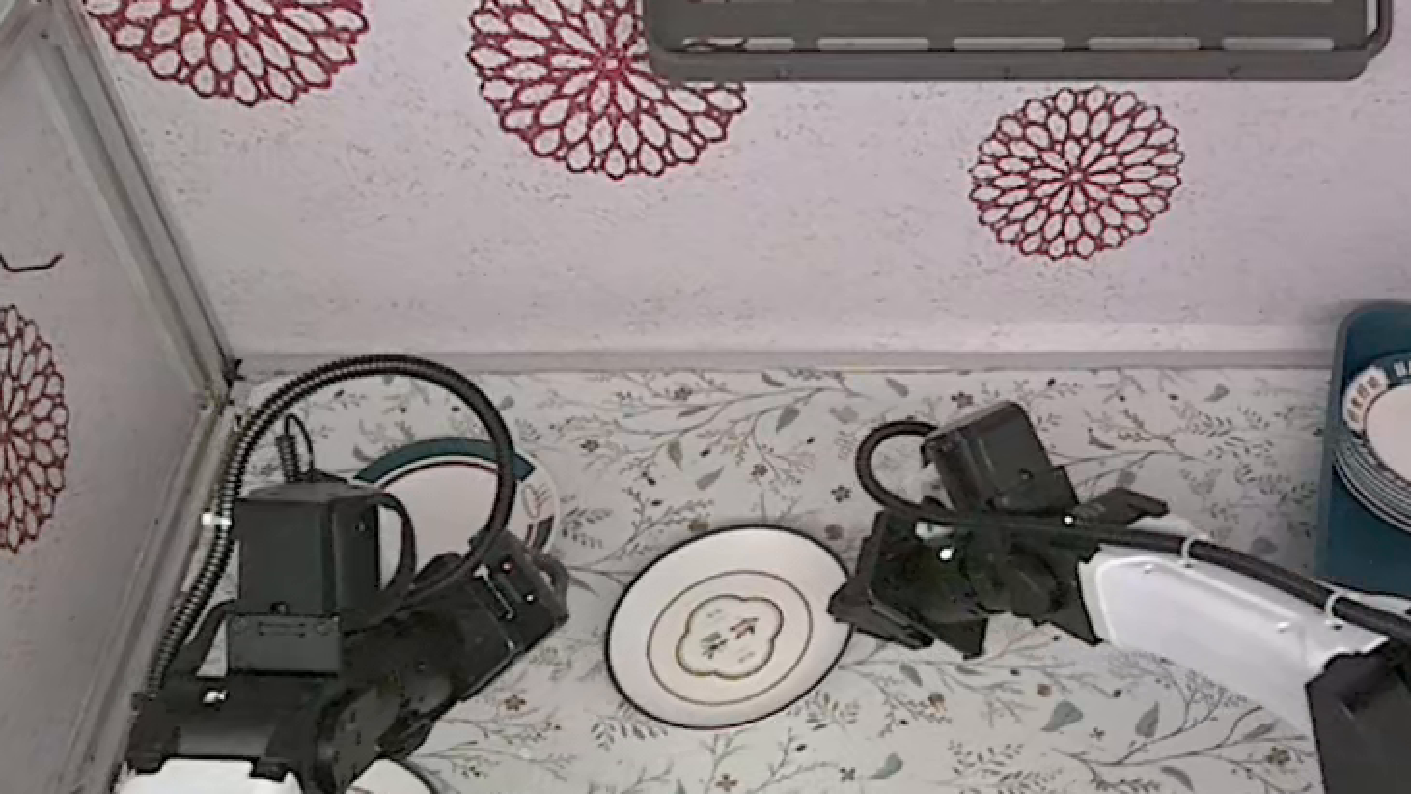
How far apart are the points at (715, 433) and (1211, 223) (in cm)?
44.8
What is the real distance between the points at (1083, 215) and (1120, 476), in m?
0.219
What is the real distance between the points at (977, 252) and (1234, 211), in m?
0.214
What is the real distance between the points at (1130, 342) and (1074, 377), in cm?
8.0
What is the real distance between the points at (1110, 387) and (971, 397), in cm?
12.2
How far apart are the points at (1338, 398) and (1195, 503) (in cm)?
13.8
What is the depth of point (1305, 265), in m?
1.237
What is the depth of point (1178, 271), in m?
1.235
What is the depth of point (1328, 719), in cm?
57.9
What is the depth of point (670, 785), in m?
0.987
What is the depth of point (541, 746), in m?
1.007
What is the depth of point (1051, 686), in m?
1.038
